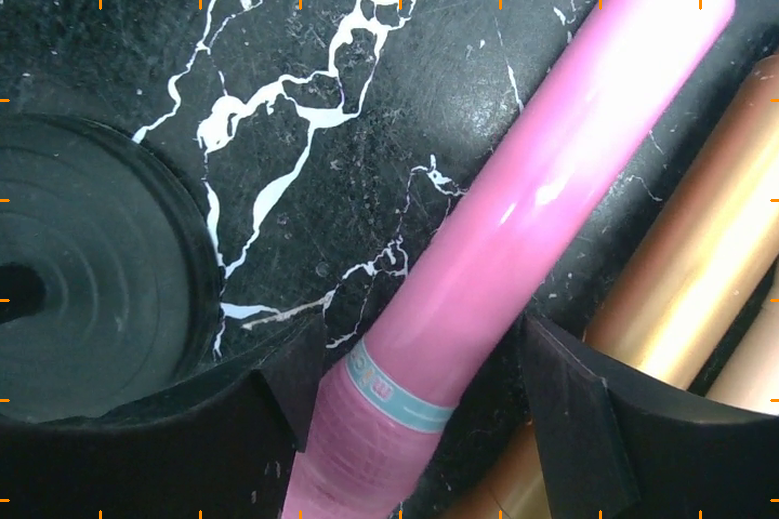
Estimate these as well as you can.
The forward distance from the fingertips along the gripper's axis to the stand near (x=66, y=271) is 1.5 centimetres.
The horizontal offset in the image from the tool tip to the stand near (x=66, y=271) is 11.1 centimetres left.
